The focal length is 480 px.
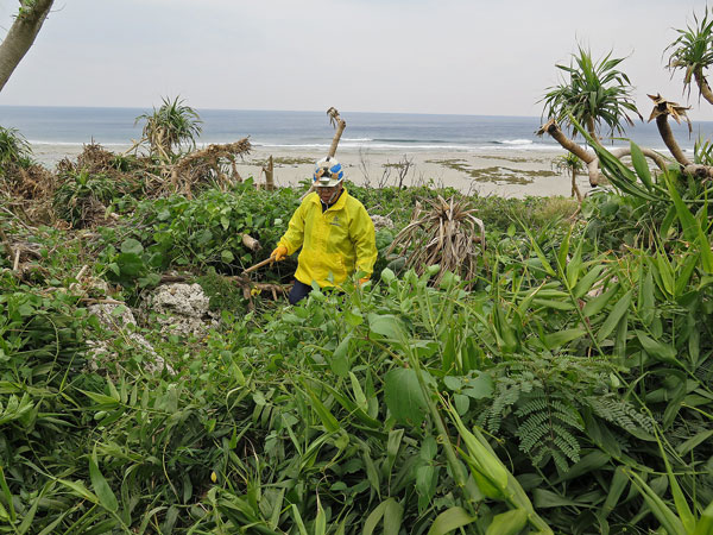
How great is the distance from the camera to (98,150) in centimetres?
926

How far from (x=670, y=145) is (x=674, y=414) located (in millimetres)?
2125

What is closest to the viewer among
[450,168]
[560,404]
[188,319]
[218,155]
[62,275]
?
[560,404]

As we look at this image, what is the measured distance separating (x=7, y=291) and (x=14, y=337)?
0.79 meters

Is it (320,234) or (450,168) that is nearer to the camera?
(320,234)

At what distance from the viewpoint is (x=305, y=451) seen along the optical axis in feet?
4.30

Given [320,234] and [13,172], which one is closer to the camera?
[320,234]

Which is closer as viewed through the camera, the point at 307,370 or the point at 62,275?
the point at 307,370

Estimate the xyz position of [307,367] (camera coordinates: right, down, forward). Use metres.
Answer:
(-0.17, 0.35, 1.69)

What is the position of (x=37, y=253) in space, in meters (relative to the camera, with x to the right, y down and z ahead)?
(-2.66, -0.11, 4.03)

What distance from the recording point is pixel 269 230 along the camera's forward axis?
17.9 ft

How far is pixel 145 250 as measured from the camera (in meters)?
5.31

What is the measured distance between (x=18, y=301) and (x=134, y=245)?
2507 mm

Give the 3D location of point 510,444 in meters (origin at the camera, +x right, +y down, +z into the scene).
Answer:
(0.36, 0.41, 1.12)

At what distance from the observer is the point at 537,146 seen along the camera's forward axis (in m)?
59.7

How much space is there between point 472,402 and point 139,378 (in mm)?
1872

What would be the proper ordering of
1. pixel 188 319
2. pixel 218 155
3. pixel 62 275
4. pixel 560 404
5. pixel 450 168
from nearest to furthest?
pixel 560 404 < pixel 62 275 < pixel 188 319 < pixel 218 155 < pixel 450 168

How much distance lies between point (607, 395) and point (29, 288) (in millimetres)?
3434

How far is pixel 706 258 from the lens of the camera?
110 cm

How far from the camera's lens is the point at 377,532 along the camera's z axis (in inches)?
46.7

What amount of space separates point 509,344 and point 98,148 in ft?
33.2

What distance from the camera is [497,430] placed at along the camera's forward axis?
3.59 feet

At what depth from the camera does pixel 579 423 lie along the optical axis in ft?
3.47
